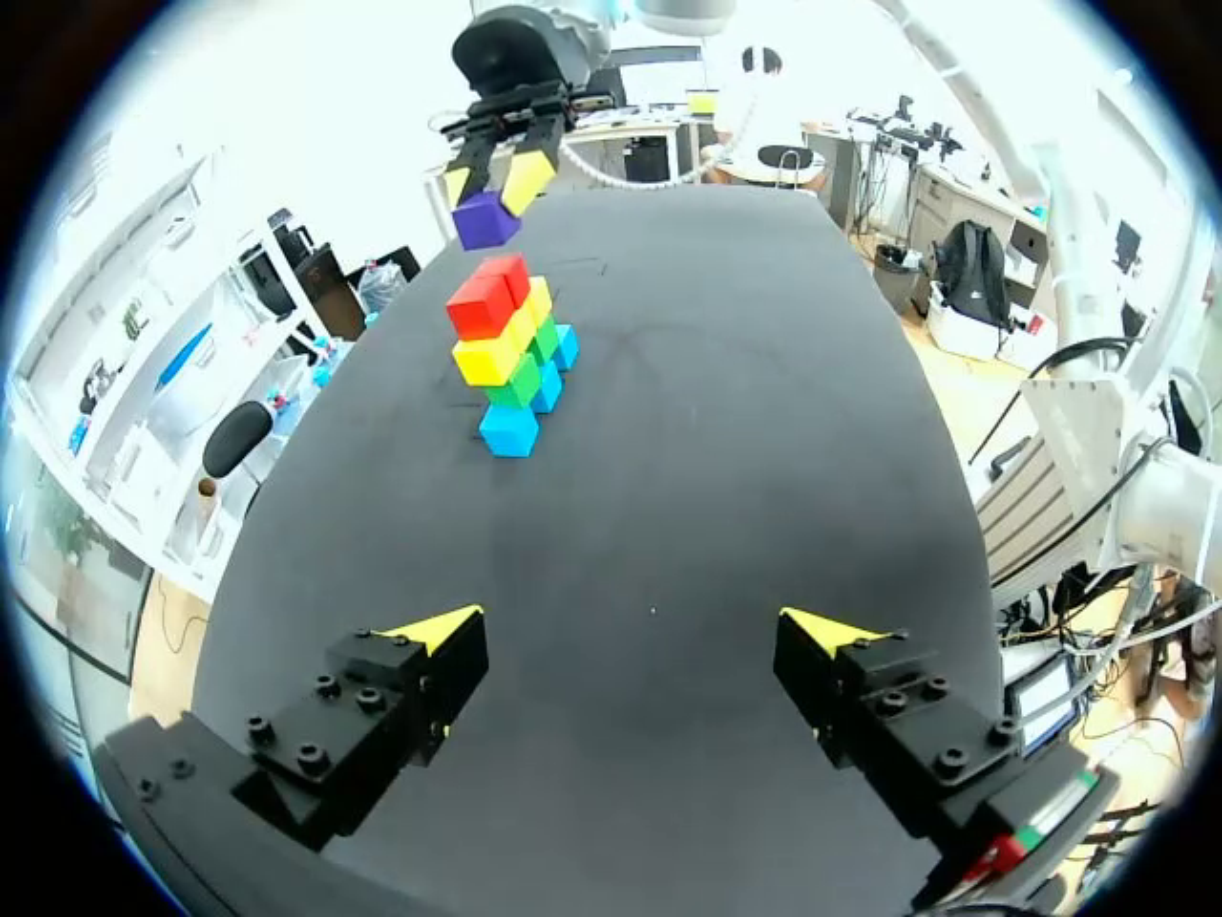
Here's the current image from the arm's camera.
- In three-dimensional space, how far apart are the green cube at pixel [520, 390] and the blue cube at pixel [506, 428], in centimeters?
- roughly 2.8 centimeters
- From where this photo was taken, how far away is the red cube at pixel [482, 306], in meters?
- It's roughly 0.217 meters from the lens.
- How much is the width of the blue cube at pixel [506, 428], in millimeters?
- Best guess: 43 millimeters.
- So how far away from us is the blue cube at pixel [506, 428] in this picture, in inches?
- Approximately 10.6 inches.
